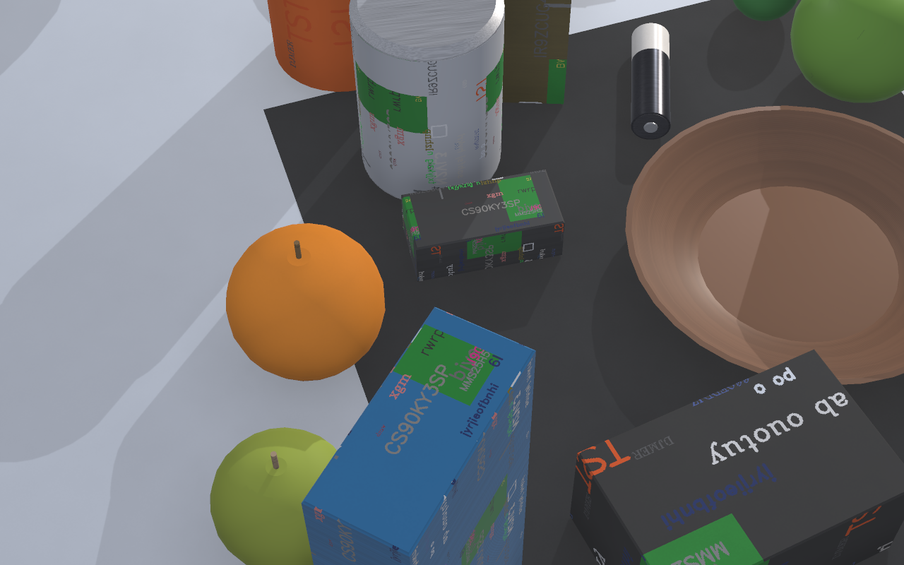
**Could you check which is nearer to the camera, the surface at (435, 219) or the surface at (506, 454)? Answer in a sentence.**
That would be the surface at (506, 454).

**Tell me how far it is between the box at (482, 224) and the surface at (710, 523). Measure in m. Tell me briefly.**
Around 0.201 m.

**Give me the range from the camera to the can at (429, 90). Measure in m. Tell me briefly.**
0.659 m from the camera.

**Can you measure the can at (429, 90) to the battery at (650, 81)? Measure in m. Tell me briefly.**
About 0.152 m apart.

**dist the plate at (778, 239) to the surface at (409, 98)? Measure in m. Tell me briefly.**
About 0.202 m.

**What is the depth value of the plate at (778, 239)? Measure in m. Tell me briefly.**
0.708 m.

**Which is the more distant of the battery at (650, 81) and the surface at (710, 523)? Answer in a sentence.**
The battery at (650, 81) is more distant.

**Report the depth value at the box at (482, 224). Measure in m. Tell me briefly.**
Somewhere near 0.686 m.

